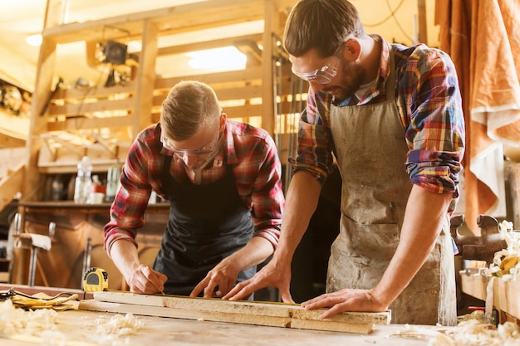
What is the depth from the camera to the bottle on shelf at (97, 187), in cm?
406.6
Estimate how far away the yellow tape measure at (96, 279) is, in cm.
167.8
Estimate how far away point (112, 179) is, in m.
4.113
